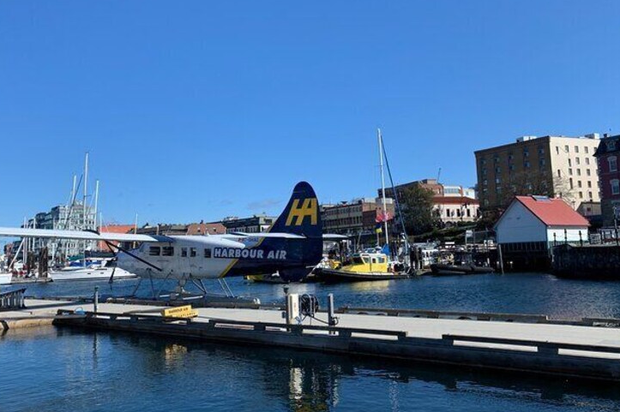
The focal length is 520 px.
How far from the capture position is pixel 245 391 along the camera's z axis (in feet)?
47.0

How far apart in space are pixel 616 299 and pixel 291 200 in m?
26.8

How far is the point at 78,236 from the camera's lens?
29.2 meters

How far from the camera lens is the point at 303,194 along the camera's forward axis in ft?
101

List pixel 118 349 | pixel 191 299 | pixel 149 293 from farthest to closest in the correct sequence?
pixel 149 293 > pixel 191 299 > pixel 118 349

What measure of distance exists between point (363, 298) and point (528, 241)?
4136 cm

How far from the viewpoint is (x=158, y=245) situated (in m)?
32.5

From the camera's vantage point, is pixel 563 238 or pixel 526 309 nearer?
pixel 526 309

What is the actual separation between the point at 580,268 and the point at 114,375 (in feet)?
197

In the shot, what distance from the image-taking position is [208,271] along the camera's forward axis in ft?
103

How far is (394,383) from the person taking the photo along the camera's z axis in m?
14.6

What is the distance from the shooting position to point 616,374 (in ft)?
42.4

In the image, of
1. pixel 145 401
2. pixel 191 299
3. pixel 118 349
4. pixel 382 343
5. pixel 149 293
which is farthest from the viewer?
pixel 149 293

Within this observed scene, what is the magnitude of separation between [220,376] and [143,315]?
9385 millimetres

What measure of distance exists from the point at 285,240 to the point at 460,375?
16.4 metres

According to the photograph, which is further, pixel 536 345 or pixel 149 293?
pixel 149 293

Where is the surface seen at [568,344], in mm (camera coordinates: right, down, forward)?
(6775, 3654, 13979)

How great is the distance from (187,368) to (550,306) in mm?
28808

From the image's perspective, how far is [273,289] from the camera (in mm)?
64027

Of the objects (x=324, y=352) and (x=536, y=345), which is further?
(x=324, y=352)

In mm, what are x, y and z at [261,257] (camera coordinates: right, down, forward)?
(-2784, 2981, 30204)

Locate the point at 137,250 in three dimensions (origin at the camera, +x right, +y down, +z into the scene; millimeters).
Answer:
(-11166, 2898, 33632)

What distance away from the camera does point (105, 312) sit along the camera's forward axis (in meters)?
28.6
